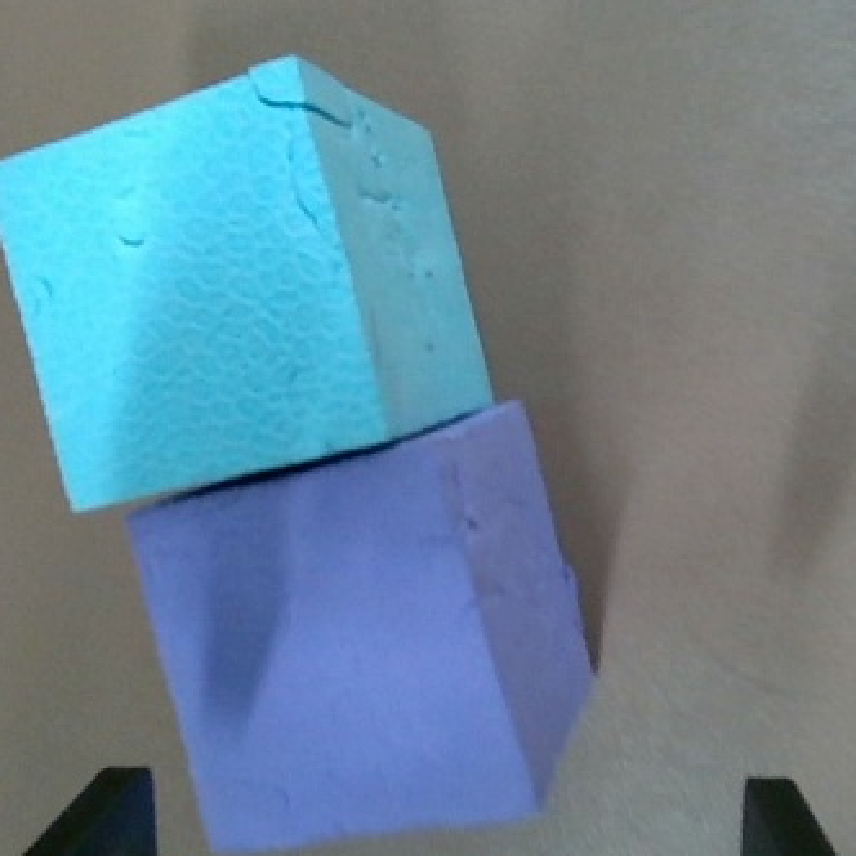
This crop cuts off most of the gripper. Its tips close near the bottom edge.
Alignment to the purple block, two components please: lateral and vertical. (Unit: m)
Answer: left 0.014 m and up 0.036 m
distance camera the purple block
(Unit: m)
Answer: 0.162 m
